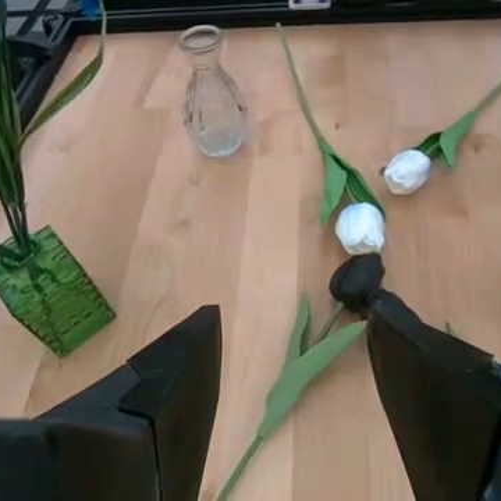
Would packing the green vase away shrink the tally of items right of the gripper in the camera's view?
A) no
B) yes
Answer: A
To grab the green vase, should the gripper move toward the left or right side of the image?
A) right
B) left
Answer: B
